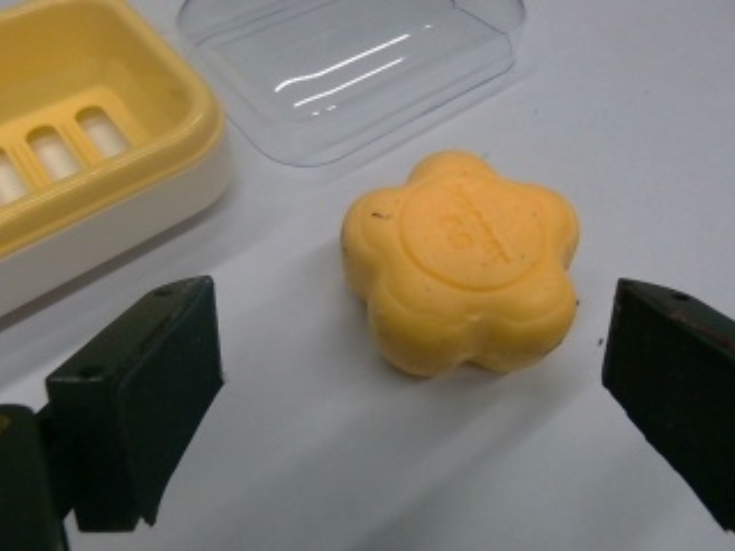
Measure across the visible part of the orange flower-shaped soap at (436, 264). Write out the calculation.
Real span: about 5.9 cm
Edges: (345, 270), (572, 256)
Span in pixels = sqrt((572 - 345)^2 + (270 - 256)^2) = 227 px
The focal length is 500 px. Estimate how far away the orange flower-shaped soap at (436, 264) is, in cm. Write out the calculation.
Depth = focal length * real span / span in pixels = 500 * 5.9 / 227 = 13.0 cm
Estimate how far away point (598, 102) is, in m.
0.209
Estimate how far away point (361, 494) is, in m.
0.123
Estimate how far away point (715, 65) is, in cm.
22.7
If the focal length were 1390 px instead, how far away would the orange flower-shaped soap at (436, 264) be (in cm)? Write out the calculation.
Depth = focal length * real span / span in pixels = 1390 * 5.9 / 227 = 36.1 cm
